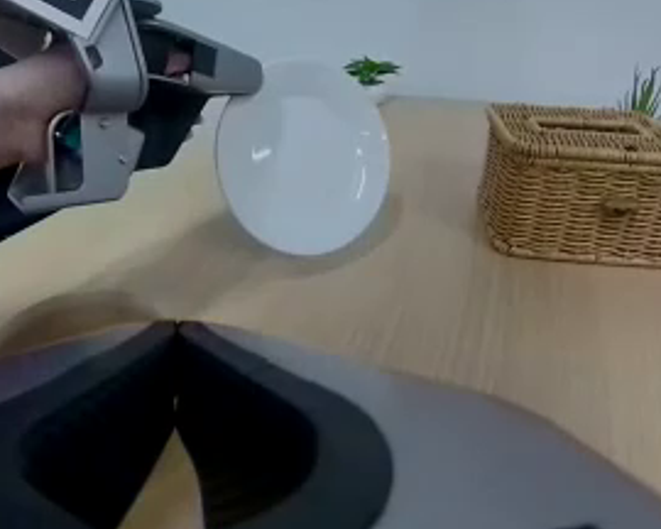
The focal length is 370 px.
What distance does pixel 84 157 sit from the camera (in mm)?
149

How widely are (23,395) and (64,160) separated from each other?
14.6cm

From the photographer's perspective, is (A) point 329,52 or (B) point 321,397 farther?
(A) point 329,52

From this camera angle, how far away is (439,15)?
2.199 feet

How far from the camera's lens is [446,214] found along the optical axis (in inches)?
15.68

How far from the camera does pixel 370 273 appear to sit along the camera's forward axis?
0.325 meters

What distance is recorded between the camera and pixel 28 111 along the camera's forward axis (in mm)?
129

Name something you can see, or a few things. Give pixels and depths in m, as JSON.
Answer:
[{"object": "plate", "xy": [304, 162], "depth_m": 0.284}]

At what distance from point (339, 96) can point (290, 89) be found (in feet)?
0.150

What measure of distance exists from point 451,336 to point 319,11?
757 millimetres

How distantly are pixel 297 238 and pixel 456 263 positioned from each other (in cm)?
14.2

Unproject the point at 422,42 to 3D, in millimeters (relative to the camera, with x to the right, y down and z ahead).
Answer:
(219, -434, 711)

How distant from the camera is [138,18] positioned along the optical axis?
0.452 feet

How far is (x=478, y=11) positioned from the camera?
0.644 m

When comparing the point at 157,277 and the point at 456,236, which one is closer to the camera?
the point at 157,277

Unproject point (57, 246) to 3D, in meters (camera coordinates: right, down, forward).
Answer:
(-0.273, -0.003, 0.315)

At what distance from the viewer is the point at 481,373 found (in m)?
0.253

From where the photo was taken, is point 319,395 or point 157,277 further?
point 157,277
